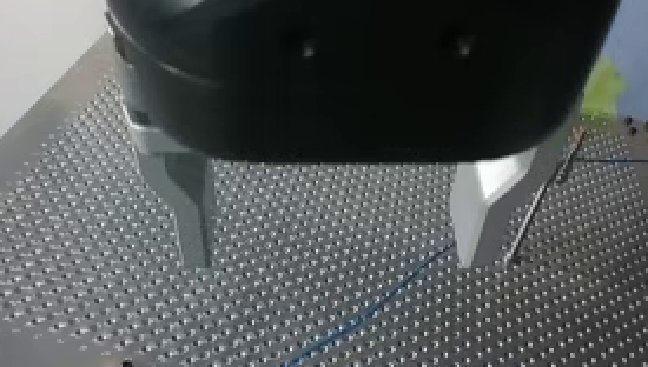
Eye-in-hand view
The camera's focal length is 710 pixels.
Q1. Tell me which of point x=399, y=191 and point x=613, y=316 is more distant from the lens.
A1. Point x=399, y=191

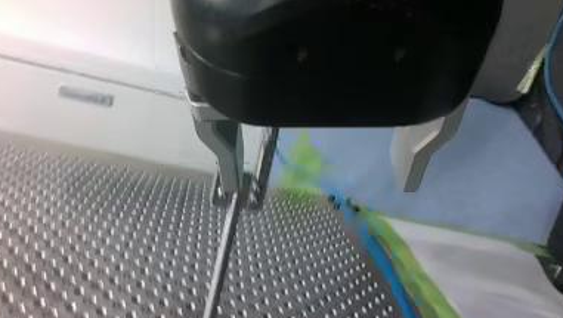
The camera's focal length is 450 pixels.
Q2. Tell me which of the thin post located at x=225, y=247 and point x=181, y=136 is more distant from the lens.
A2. Point x=181, y=136

